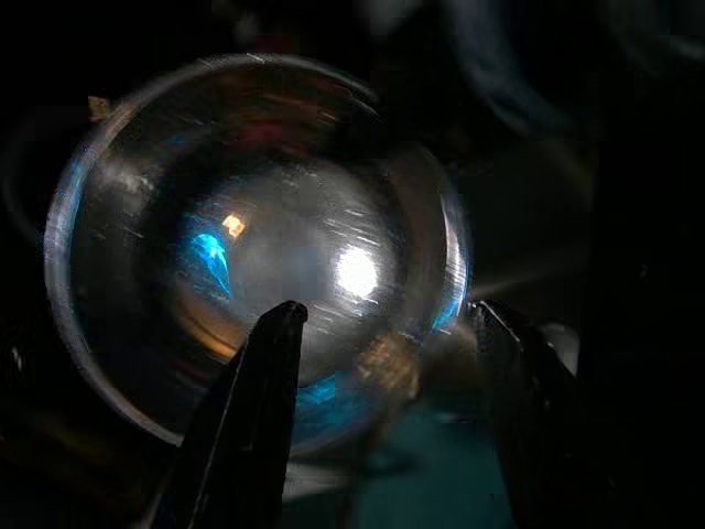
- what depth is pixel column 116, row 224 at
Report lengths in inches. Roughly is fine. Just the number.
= 7
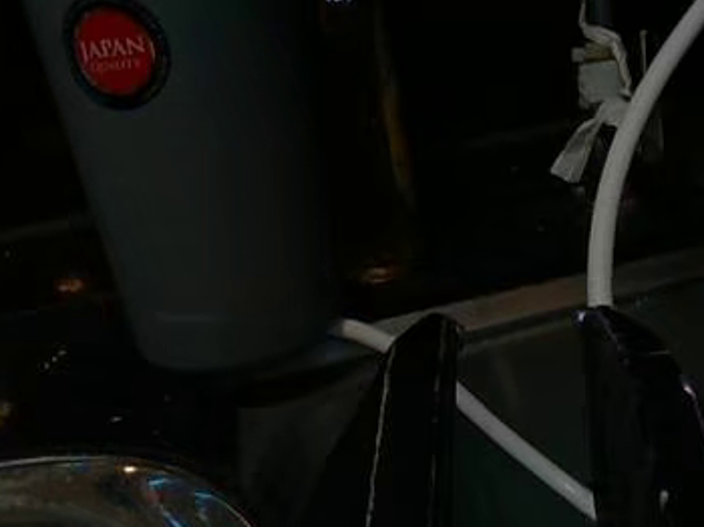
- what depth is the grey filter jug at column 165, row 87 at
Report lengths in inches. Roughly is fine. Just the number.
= 14
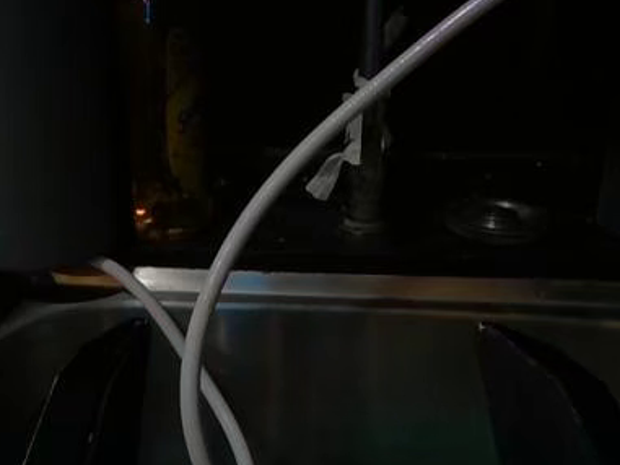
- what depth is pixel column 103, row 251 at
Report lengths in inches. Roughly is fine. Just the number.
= 19
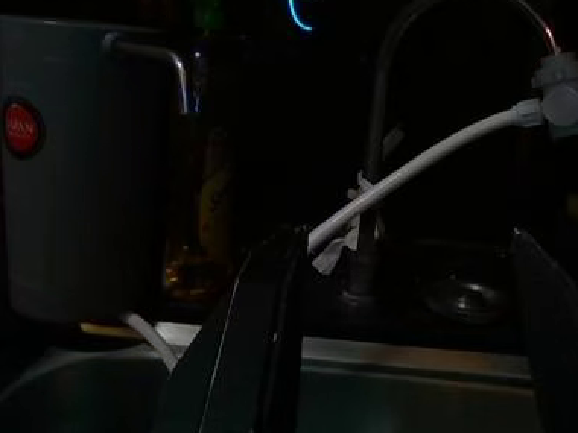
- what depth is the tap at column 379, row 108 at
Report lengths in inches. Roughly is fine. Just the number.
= 21
